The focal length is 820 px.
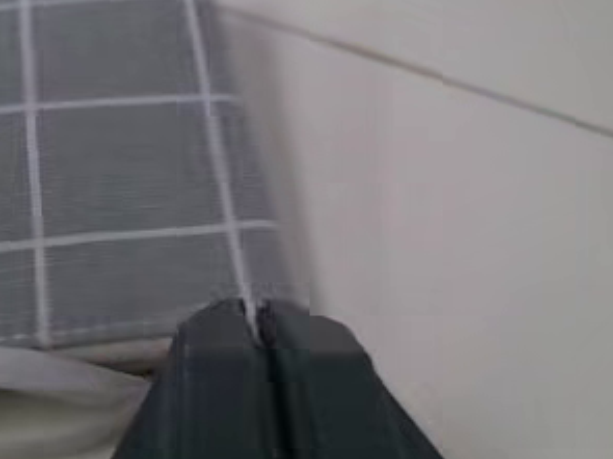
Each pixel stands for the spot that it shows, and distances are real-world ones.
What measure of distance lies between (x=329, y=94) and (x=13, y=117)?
0.326 feet

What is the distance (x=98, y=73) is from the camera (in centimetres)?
17.8

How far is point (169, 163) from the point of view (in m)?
0.164

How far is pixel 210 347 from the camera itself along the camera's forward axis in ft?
0.255

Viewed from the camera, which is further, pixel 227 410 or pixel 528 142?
pixel 528 142

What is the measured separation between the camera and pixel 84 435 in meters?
0.143

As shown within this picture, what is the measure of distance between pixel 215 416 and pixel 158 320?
0.244 feet

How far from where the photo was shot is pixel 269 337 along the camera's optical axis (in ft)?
0.275

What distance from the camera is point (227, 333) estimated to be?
3.23 inches

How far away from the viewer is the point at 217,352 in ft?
0.254

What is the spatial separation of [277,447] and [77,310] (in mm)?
82

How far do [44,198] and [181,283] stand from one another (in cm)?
3.4

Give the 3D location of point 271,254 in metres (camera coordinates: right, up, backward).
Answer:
(-0.007, -0.005, -0.151)

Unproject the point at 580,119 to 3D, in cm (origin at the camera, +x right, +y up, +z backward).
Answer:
(7.3, 2.9, -23.9)

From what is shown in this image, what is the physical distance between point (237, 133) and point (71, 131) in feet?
0.113

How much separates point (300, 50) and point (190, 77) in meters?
0.081

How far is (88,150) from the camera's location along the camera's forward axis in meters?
0.164

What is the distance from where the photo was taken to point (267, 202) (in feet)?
0.527

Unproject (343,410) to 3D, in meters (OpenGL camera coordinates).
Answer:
(0.003, -0.015, -0.070)
